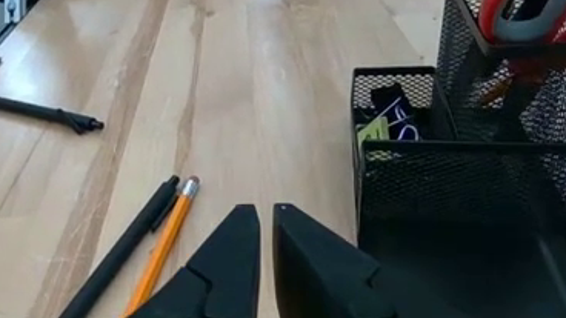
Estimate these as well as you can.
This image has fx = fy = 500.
Operator: Which side of the orange pencil at (160, 252) are the jaws on in the picture, left or right?
Robot: Right.
Operator: To put the black pen at (146, 221) at the organizer at (560, 115), which way in the frame must it move? Answer with up or down.
Robot: Up.
Operator: As pictured, are the gripper fingers to the right or the left of the black pen at (146, 221)?
Robot: Right.
Operator: Which direction, right or left, gets the orange pencil at (160, 252) over to the organizer at (560, 115)?
Robot: Right.
Operator: i'm wondering: would 6cm forward take the fingertips past the organizer at (560, 115)?
Robot: Nope.
